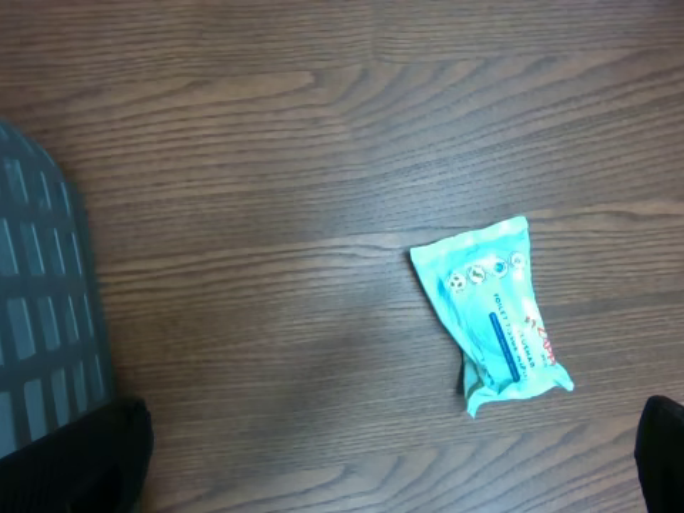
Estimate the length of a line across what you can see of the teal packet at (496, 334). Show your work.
Real span ≈ 12.0 cm
Opposite edges: (467, 232), (514, 398)
Apparent span = √((514 - 467)² + (398 - 232)²) = 173 px
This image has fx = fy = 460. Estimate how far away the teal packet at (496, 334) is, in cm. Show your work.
Distance from the camera = focal length · real span / apparent span = 460 · 12.0 / 173 = 31.9 cm
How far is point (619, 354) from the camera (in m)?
0.357
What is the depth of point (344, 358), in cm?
33.2
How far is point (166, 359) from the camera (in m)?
0.318
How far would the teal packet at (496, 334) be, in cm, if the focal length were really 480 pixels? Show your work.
Distance from the camera = focal length · real span / apparent span = 480 · 12.0 / 173 = 33.3 cm
